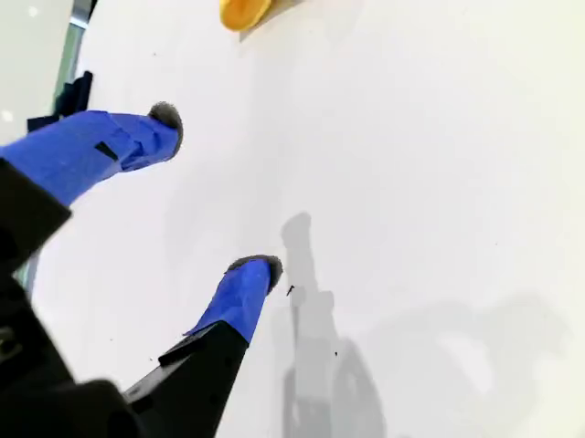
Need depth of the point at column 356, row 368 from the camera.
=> 0.157 m
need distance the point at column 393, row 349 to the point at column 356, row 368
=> 0.018 m
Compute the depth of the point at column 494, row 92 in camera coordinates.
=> 0.137 m
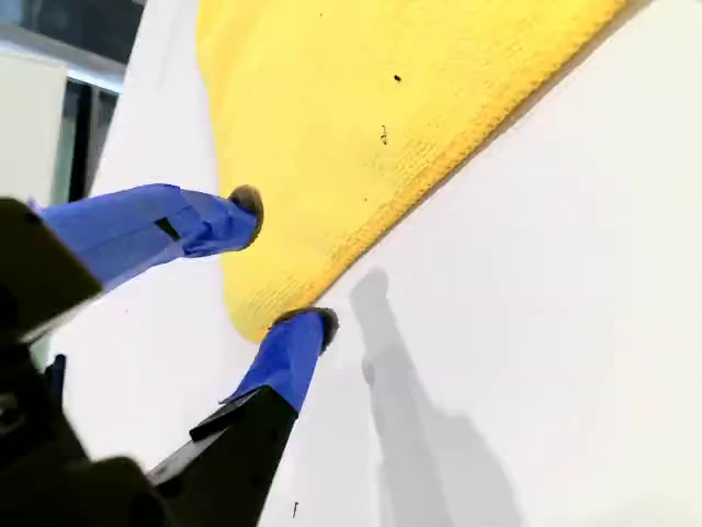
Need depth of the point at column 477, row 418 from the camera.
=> 0.141 m
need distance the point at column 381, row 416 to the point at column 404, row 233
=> 0.064 m
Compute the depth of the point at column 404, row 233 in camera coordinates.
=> 0.175 m
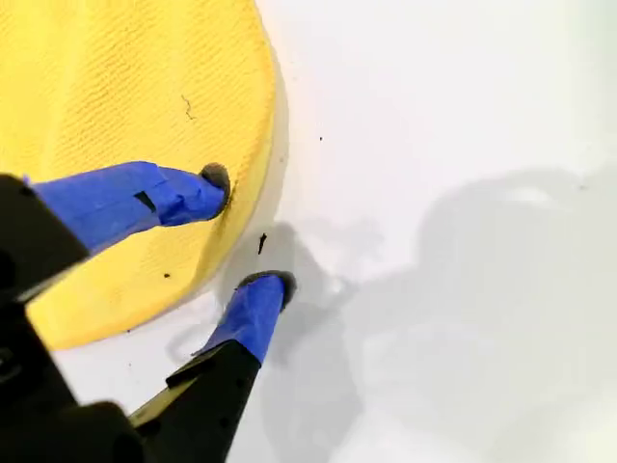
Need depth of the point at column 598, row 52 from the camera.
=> 0.134 m
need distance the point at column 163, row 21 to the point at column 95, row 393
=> 0.182 m
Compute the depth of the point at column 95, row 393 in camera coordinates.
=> 0.226 m
